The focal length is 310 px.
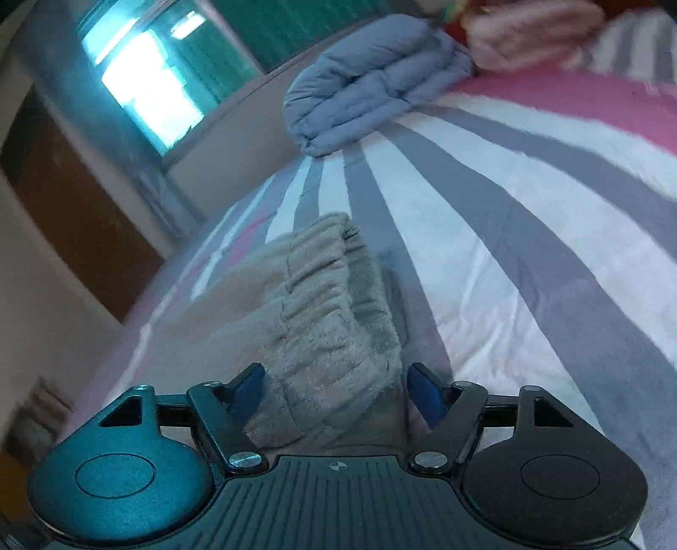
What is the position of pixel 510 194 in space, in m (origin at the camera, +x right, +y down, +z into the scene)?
(0.146, -0.085, 0.236)

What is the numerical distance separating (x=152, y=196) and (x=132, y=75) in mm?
851

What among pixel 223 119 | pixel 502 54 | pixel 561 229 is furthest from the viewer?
pixel 223 119

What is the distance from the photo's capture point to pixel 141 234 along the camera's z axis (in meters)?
1.739

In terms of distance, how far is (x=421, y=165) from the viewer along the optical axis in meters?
0.380

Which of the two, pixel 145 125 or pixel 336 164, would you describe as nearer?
pixel 336 164

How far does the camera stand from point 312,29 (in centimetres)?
126.2

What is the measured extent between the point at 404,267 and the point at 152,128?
200.3 cm

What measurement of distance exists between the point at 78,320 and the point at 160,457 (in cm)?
268.8

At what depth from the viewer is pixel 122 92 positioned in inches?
51.56

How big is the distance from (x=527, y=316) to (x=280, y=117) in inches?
65.49

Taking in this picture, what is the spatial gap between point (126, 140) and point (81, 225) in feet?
2.674

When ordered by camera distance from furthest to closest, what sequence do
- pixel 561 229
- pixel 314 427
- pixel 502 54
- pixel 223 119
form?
pixel 223 119 → pixel 502 54 → pixel 561 229 → pixel 314 427

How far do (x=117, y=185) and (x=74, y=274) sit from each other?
0.969 meters

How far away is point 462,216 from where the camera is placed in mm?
254

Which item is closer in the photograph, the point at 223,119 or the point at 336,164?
the point at 336,164

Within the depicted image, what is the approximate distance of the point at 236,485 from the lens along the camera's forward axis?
48mm

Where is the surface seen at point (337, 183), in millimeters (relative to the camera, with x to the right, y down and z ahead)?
(-9, -188, 523)

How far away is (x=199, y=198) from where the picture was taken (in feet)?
5.451

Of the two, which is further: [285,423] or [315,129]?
[315,129]

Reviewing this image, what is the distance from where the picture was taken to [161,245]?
70.73 inches

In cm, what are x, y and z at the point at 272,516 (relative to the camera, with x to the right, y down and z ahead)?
(-1.1, 3.7, 4.1)

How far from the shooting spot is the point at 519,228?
0.203 metres
